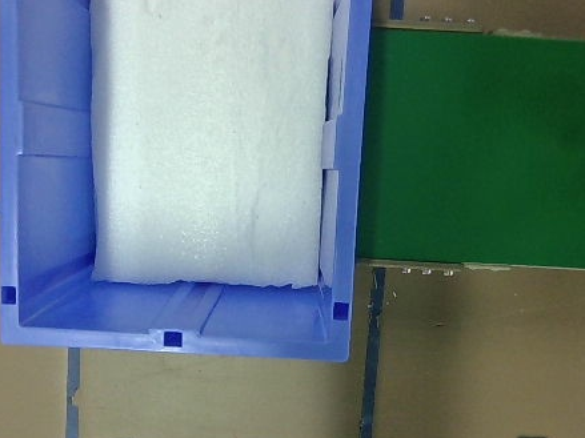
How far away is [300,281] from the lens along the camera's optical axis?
45.3cm

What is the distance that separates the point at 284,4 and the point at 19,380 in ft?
1.169

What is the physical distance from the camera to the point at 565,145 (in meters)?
0.407

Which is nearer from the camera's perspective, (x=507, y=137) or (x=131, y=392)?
(x=507, y=137)

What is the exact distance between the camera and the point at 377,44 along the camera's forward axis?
0.399m

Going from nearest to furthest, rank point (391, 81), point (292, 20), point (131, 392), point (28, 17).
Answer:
1. point (28, 17)
2. point (391, 81)
3. point (292, 20)
4. point (131, 392)

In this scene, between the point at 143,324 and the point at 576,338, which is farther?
the point at 576,338

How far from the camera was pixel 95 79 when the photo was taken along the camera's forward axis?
436 mm

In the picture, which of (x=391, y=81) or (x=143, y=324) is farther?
(x=391, y=81)

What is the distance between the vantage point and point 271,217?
0.448m

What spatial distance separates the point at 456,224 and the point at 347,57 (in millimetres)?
140

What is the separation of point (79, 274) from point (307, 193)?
0.172 meters

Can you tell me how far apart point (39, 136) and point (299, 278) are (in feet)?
0.662

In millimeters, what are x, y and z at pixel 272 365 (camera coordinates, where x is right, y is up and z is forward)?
(-16, -117, 490)

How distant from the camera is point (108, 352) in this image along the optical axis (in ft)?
1.599

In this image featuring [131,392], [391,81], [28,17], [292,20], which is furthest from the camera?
[131,392]

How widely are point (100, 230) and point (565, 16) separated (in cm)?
37.9

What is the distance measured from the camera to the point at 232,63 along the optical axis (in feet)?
1.434

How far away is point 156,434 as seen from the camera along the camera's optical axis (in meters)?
0.494

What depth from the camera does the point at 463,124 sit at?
1.329 ft

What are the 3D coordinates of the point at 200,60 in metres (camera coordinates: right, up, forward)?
(-0.065, 0.112, 0.437)

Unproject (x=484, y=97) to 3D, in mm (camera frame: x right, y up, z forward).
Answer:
(123, 78, 404)

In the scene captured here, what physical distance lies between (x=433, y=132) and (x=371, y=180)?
0.166 ft
